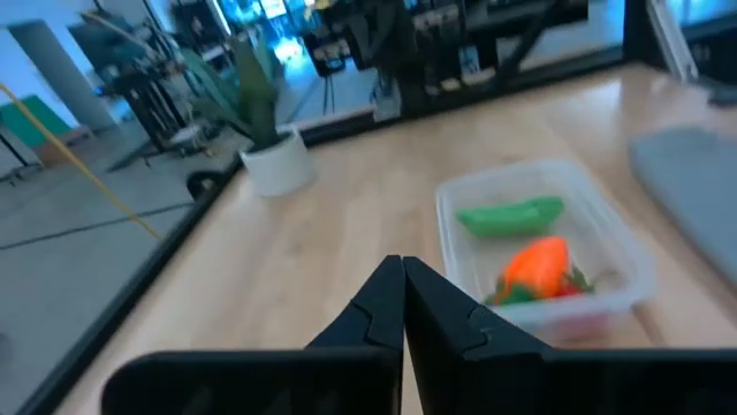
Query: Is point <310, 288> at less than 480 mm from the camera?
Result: Yes.
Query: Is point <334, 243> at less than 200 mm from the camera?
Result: No.
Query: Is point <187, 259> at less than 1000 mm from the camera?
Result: Yes.
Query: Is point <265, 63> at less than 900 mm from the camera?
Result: Yes.
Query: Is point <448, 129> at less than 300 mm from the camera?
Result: No.
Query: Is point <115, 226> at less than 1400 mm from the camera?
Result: No.
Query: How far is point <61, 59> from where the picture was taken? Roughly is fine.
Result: The depth is 4584 mm.
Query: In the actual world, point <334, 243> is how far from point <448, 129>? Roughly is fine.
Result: I'd say 283 mm.
